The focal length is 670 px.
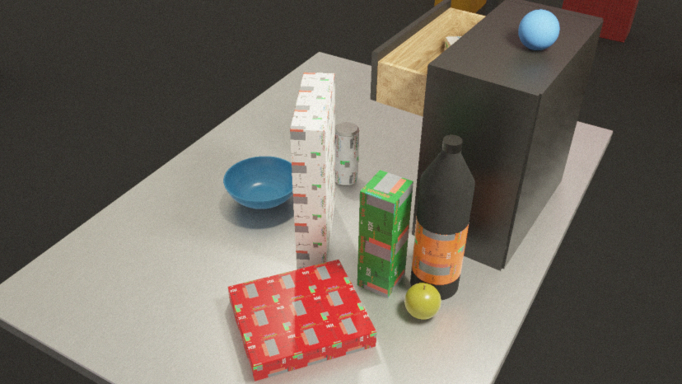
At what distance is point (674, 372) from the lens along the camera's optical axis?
2.161 meters

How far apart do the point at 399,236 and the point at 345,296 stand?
13.9 centimetres

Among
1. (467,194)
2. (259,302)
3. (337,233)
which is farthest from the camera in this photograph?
(337,233)

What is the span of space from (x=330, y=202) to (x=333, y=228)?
0.087 m

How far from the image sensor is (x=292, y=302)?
1.130 meters

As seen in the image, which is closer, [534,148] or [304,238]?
[534,148]

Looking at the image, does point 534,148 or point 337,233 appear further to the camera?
point 337,233

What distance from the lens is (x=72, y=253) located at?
1.277m

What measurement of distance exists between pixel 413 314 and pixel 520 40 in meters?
0.512

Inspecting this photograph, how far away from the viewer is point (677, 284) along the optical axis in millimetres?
2477

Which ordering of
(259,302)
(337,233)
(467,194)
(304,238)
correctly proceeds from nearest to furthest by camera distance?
(467,194) → (259,302) → (304,238) → (337,233)

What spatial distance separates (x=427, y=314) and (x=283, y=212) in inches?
15.91

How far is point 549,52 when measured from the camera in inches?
44.78

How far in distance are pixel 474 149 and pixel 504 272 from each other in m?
0.259

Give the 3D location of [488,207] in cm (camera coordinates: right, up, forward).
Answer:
(26.1, -2.7, 118.3)

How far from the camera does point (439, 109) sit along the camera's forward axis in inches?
44.57

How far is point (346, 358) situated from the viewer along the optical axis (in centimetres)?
108.4

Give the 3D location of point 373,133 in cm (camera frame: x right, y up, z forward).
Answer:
(7.9, 14.3, 162.0)

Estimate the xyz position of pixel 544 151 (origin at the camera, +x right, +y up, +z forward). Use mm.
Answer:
(365, 73, 1195)

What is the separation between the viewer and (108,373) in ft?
3.469

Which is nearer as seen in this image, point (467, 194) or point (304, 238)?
point (467, 194)

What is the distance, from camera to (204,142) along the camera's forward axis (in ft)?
5.188

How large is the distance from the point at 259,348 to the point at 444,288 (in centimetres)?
34.0
